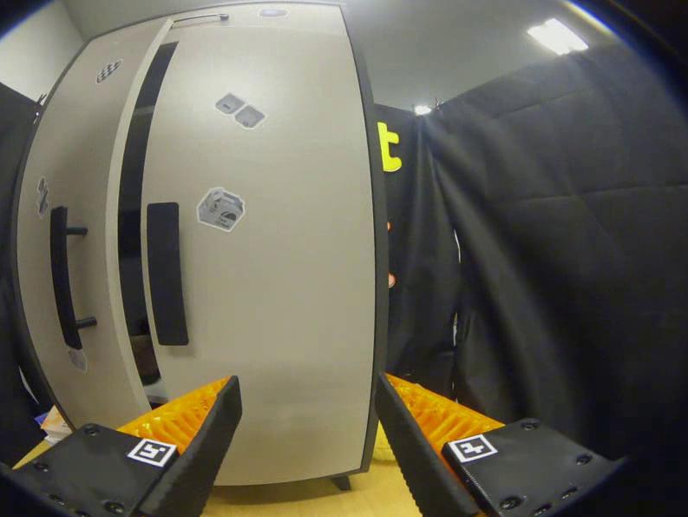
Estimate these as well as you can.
Q1. How far does the surface at (512, 411) lie from the point of view of this shot?
A1. 68.8 cm

Q2. What's the camera's distance to the surface at (185, 122)?
A2. 20.5 cm

Q3. closer to camera: the surface at (545, 247) or the surface at (482, 372)?
A3. the surface at (545, 247)

Q4. How far away from the viewer does the surface at (260, 168) sit?
A4. 24.2 cm

Q5. Could you work out the distance between the surface at (545, 247) and the surface at (482, 372)?
A5. 55.8 cm

Q6. I want to know how far the surface at (215, 129) is from the camera.
A6. 22.0 cm

Q7. Find the depth of the surface at (271, 190).
A7. 24.8 cm

